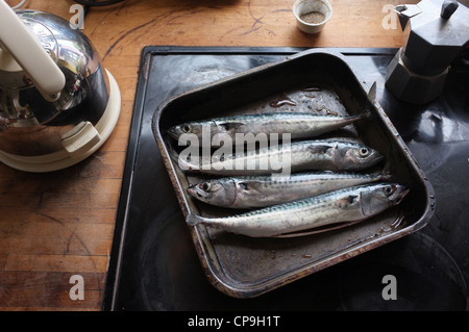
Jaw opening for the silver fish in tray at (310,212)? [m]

0.047

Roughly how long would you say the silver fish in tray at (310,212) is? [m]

0.291

